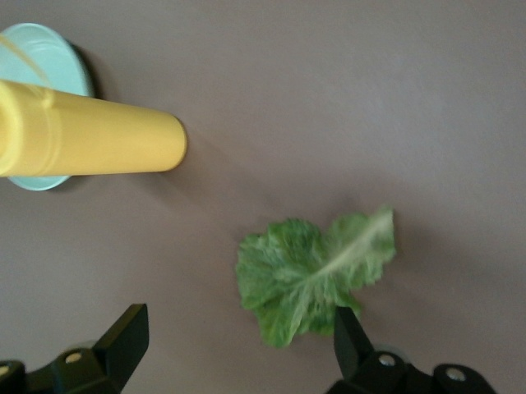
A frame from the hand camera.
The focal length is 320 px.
To back off from the leaf, should the gripper head left or right in the camera's view?

left

Suppose two grippers wait at opposite side edges of the image. Which one, left or right, has the shorter reach to the mint-green plate located at (41, 43)?

left

Imagine arms parked at each side of the frame. Which arm, left or right, would need to stretch more to reach the mint-green plate located at (41, 43)?

right

To bring the leaf within the gripper's grasp, should the gripper travel toward the camera image's left side?

no

